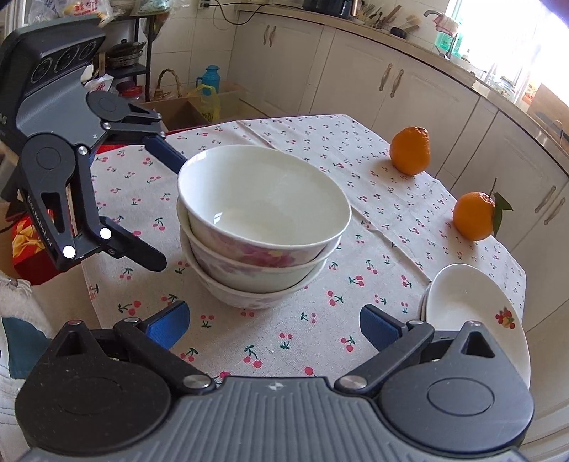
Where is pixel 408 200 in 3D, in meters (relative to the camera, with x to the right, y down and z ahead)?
(0.210, -0.068, 0.380)

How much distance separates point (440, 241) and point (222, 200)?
1.042 ft

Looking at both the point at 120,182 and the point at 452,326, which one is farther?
the point at 120,182

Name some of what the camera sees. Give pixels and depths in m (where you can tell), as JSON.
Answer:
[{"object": "bowls", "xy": [260, 227], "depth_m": 0.206}, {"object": "plates", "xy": [473, 316]}]

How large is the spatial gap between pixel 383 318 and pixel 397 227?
248 millimetres

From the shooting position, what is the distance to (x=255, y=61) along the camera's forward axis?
1.439 meters

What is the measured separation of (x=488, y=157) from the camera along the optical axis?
2.401ft

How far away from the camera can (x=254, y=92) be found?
1.576 m

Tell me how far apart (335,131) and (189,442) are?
1.766 ft

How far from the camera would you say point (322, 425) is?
3.9cm

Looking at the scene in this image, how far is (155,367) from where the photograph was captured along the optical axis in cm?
6.3

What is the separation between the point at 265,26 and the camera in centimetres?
123.6

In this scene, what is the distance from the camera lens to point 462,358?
0.185 ft

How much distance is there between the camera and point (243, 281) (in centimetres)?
14.9

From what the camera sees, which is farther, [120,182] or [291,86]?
[291,86]

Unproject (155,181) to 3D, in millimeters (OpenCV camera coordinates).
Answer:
(-139, -73, 280)

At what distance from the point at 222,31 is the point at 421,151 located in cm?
173.4

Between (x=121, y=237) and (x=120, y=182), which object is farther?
(x=120, y=182)
